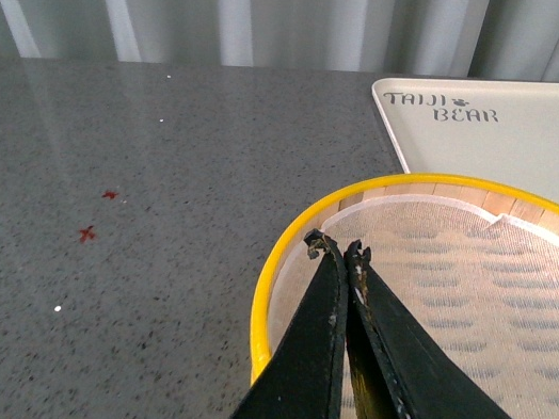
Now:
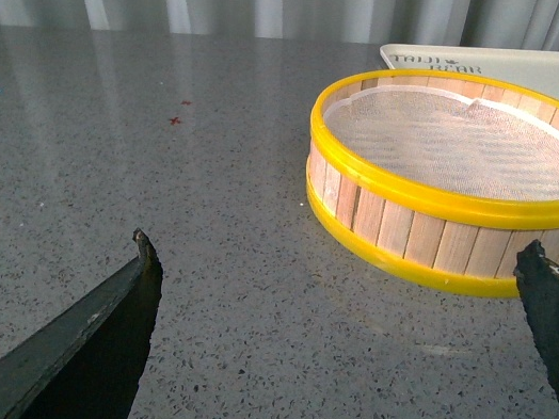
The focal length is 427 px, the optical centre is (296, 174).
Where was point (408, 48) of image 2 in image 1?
[407, 83]
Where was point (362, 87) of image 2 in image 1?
[340, 208]
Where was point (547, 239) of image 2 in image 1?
out of view
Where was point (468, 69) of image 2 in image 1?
[482, 116]
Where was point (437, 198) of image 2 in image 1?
out of view
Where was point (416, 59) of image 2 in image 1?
[417, 98]
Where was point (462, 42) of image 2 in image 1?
[472, 68]
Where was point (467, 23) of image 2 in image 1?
[479, 46]
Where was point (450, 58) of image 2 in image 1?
[459, 96]
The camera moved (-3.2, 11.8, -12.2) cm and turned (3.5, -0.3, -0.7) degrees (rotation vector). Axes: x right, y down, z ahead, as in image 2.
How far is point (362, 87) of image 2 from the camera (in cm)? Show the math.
Match in image 1: (340, 208)
Lens distortion: small
Corrected for the turn = (340, 208) rotated by (-3.5, 0.3, 0.7) degrees = (342, 235)
Shift in y = 235 - 87 = 148 px
Pixels from centre = 235 - 174 = 61 px
Depth = (focal length × move down - pixels from centre × move ahead) / shift = (427 × 11.8 - 61 × (-12.2)) / 148 = (5038.6 - (-744.2)) / 148 = 5782.8 / 148 = 39.1 cm
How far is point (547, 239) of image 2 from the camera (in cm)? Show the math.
Match in image 1: out of view, so can't triangulate
Estimated depth ≈ 23.7 cm
